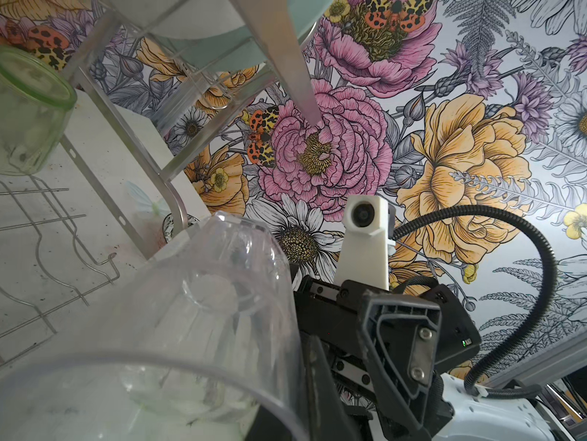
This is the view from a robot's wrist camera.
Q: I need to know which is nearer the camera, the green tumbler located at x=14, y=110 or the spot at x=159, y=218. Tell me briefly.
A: Looks like the green tumbler located at x=14, y=110.
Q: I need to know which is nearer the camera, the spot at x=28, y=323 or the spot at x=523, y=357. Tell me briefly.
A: Looks like the spot at x=28, y=323.
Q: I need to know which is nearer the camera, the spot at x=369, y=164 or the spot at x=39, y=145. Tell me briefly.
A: Looks like the spot at x=39, y=145.
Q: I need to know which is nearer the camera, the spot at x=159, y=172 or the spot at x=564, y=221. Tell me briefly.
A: Looks like the spot at x=159, y=172.
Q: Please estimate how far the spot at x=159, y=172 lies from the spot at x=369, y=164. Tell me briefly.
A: Roughly 47.7 centimeters.
